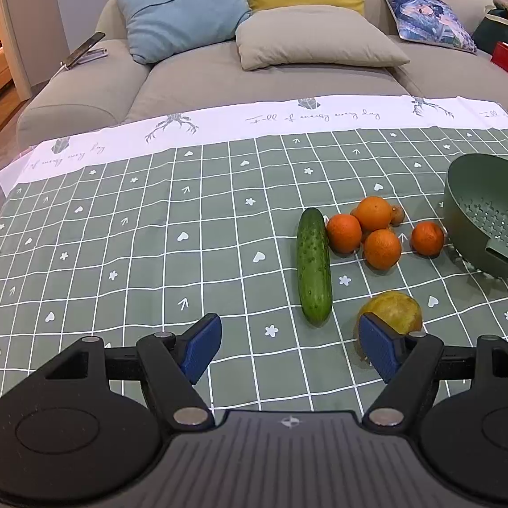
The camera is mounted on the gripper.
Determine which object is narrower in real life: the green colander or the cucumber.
The cucumber
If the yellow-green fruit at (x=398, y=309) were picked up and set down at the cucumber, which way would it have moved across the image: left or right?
Left
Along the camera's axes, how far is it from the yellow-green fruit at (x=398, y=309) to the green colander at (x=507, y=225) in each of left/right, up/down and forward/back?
Right 9.5 in, up 3.4 in, forward 6.0 in
